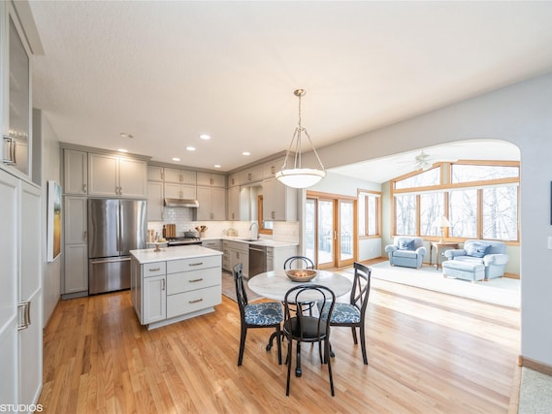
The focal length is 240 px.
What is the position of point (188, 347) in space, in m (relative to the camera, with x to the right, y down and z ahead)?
(-0.94, 1.51, 2.57)

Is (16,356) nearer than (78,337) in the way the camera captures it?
Yes

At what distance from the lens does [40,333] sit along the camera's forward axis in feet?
6.06

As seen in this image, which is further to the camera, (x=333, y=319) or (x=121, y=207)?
(x=121, y=207)

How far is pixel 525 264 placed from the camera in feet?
7.37

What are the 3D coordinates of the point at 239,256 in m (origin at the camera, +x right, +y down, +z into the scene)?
(-0.85, 1.14, 5.52)

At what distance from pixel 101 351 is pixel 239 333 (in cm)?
143

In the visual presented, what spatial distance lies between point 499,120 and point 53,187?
17.5 ft

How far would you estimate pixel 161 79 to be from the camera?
7.29ft

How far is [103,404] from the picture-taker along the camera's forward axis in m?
1.80

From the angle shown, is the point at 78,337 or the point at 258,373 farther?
the point at 78,337

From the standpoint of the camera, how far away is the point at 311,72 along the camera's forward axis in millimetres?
2108

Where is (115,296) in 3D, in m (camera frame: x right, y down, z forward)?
(-2.85, 1.59, 4.26)

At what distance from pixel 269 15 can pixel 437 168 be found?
734 cm

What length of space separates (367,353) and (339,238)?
393 cm

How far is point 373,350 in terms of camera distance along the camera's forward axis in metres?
2.52

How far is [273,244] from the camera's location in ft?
15.6

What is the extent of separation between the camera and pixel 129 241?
457 centimetres

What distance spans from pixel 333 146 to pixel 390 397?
11.1 feet

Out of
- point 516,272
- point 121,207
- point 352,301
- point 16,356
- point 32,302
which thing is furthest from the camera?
point 516,272

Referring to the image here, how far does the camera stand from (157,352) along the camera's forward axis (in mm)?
2478

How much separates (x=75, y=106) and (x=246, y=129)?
2.02 m

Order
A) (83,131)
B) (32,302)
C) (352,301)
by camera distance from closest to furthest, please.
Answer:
1. (32,302)
2. (352,301)
3. (83,131)
